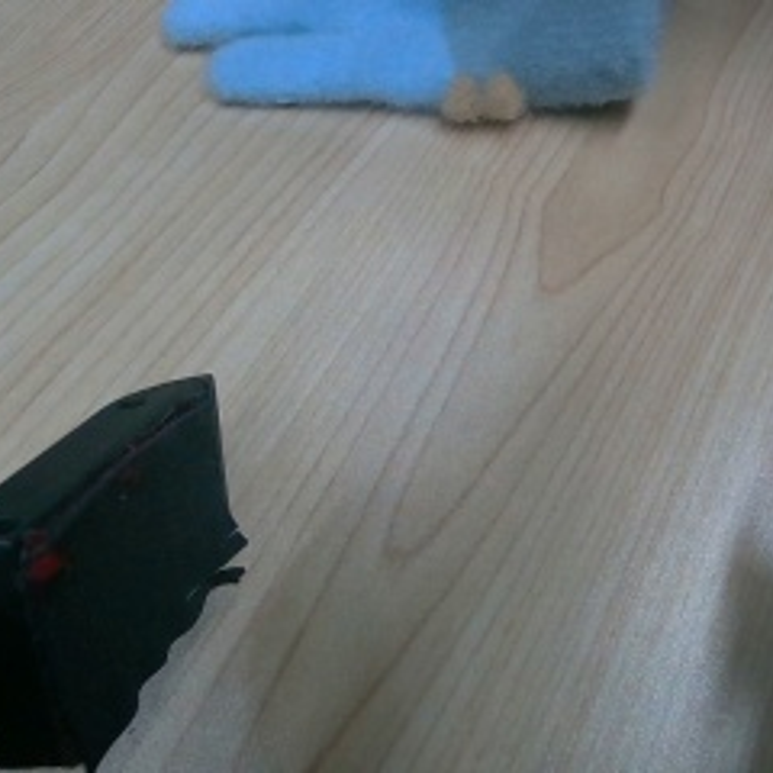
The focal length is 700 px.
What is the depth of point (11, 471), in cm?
11.7
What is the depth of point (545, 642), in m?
0.101
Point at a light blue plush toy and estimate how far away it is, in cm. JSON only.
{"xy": [475, 59], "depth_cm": 15.7}
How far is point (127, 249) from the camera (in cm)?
14.4
